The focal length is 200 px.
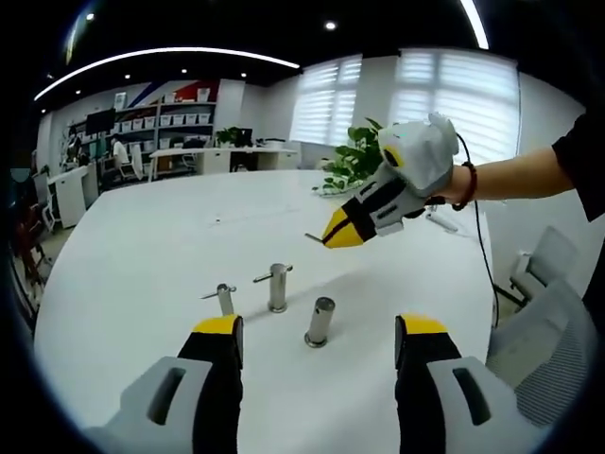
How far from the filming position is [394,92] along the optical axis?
7.237 feet

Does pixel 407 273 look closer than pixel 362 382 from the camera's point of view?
No

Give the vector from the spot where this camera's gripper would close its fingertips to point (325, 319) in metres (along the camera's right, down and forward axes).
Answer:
(0.008, 0.030, 0.068)

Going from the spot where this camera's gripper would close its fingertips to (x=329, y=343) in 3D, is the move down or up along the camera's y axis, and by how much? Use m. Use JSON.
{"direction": "down", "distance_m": 0.075}

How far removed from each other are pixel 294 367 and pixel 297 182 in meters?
0.866

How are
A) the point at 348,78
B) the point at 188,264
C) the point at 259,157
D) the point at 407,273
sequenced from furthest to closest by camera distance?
1. the point at 259,157
2. the point at 348,78
3. the point at 407,273
4. the point at 188,264

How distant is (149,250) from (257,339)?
0.285 m

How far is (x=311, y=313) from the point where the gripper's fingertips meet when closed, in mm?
143

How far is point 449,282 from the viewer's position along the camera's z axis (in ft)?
1.136

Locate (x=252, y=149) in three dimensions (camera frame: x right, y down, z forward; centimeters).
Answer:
(-103.3, -133.4, 306.9)

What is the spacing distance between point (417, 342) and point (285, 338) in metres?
0.174

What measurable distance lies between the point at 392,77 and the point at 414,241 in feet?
9.644

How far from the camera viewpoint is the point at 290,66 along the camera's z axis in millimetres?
3607

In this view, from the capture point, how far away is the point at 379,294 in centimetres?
29.9

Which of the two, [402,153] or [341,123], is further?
[341,123]

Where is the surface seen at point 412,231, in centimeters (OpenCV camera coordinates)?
(31.2, 0.6, 58.5)

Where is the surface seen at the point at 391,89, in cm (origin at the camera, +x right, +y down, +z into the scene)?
(112.1, -202.8, 222.5)

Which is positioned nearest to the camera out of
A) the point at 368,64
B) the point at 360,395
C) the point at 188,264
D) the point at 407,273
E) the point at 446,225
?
the point at 360,395

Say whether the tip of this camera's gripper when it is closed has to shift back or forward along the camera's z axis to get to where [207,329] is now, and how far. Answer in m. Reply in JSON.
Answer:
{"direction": "back", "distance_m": 0.036}

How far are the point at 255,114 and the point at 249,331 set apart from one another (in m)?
6.091

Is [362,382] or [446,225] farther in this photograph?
[446,225]

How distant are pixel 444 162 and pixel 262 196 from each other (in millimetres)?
607

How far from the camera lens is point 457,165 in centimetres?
18.9

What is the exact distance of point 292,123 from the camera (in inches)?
165.94

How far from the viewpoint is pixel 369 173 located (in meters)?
0.757

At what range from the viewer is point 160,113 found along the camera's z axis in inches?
124.08

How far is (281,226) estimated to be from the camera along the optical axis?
475mm
